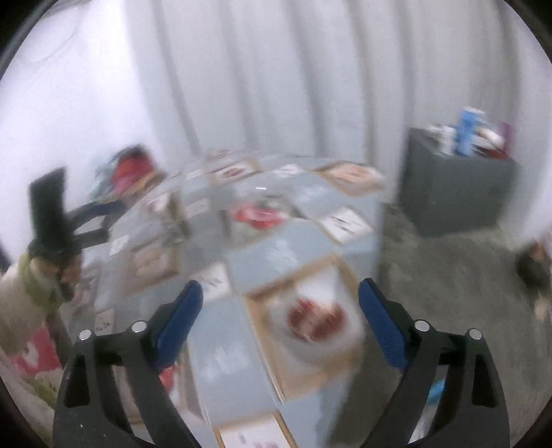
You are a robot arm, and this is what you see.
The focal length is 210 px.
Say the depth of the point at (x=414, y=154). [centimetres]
Depth: 76.4 centimetres.

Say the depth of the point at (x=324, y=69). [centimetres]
Depth: 76.6 centimetres.

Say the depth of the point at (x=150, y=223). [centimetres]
Depth: 41.7 centimetres.

